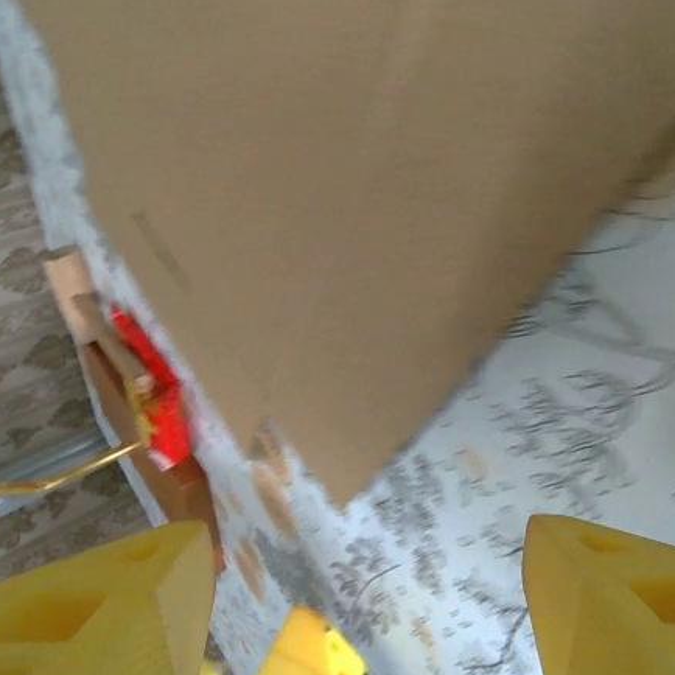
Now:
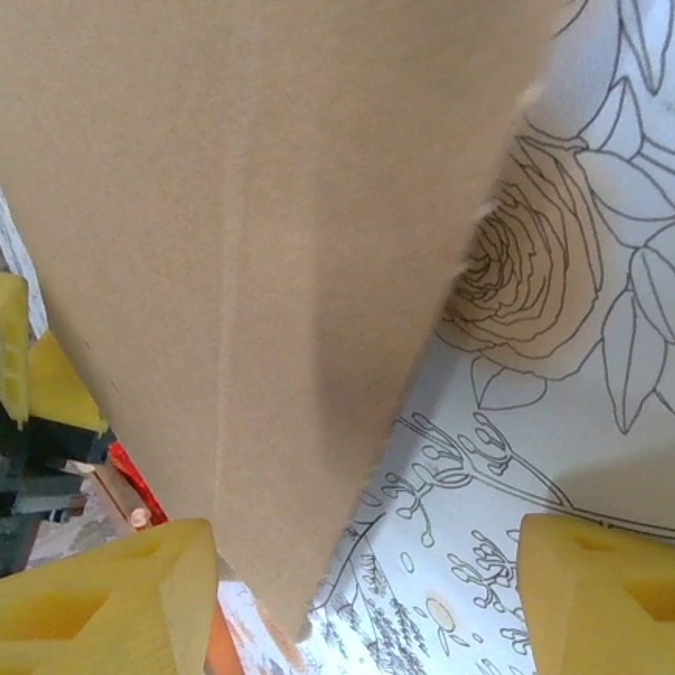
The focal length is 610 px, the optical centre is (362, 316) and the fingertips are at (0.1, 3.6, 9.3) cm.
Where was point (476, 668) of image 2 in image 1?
[493, 516]
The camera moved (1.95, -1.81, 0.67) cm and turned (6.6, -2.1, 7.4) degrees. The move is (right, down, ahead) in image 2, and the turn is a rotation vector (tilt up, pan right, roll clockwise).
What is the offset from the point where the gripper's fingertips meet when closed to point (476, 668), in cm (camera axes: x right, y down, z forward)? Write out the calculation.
Match in image 1: (493, 516)
Lens distortion: small
Without the rotation = (493, 516) rotated by (-6.6, 2.1, -7.4) degrees = (554, 578)
Parallax in y = 578 - 668 = -90 px
Pixels from centre = 578 - 316 = 262 px
Depth = (focal length * move down - pixels from centre * move ahead) / parallax = (610 * (-1.81) - 262 * 0.67) / (-90) = (-1104.1 - 175.54) / (-90) = -1279.64 / (-90) = 14.2 cm
Right of the camera = (x - centre x) * depth / focal length = (476 - 362) * 14.2 / 610 = 2.7 cm
Down from the camera = (y - centre y) * depth / focal length = (668 - 316) * 14.2 / 610 = 8.2 cm
Offset = (right, down, depth) - fingertips = (2.7, 8.2, 14.2) - (0.1, 3.6, 9.3) = (2.6, 4.6, 4.9) cm
Between the fingers? no
